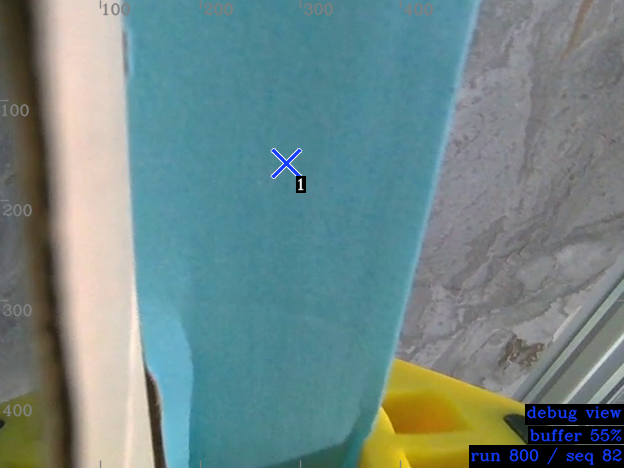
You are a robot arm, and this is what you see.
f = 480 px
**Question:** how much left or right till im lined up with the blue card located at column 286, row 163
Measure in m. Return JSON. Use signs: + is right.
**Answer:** {"right_m": 0.003}

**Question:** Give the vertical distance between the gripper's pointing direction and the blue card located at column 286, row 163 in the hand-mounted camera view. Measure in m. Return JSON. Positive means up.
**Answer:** {"up_m": 0.052}

